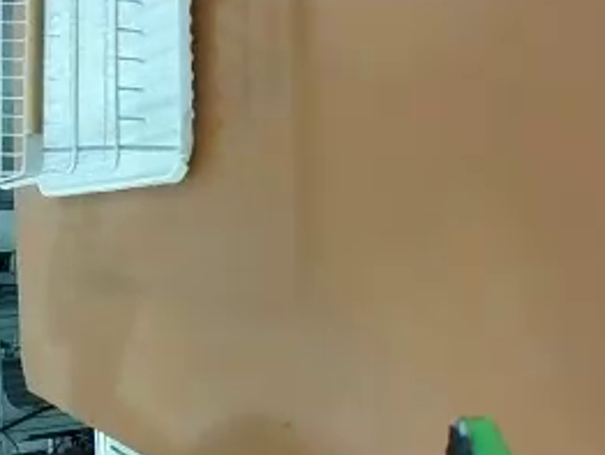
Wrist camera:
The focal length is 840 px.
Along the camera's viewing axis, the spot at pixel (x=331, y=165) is 555 mm out.
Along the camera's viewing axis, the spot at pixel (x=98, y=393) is 993 mm out.
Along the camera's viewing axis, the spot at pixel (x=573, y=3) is 375 mm out.
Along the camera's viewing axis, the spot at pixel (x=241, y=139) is 670 mm out.
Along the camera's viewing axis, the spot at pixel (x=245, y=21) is 660 mm out.
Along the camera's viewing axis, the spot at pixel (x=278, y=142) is 616 mm out.
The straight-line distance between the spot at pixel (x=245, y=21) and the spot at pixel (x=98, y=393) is 539 mm.
